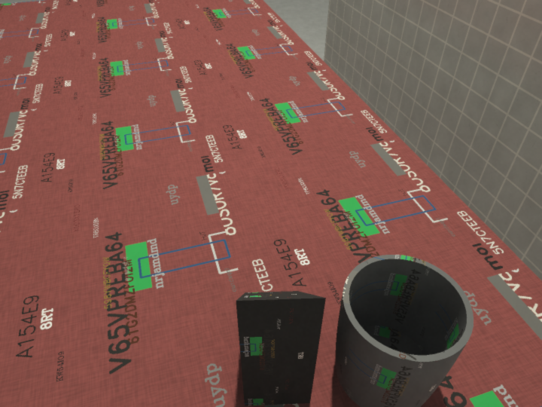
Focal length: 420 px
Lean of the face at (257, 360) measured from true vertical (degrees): 0
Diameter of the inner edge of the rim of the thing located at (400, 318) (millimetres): 73
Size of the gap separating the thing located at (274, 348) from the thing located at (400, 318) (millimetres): 19
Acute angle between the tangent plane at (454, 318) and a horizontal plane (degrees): 89
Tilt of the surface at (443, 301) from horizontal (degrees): 89
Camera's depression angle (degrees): 41
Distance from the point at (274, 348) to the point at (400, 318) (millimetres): 130
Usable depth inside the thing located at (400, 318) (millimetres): 79
